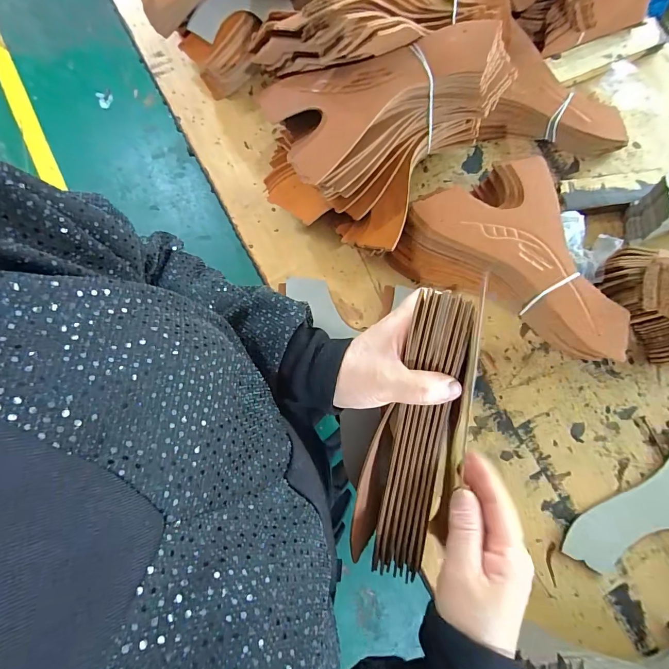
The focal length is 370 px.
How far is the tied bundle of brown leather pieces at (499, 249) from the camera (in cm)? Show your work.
Endpoints: (407, 210), (628, 315)
Real span ≈ 25.6 cm
Span in the image = √((628 − 407)² + (315 − 210)²) = 245 px
Distance = focal length × real span ÷ span in the image = 370 × 25.6 ÷ 245 = 38.7 cm
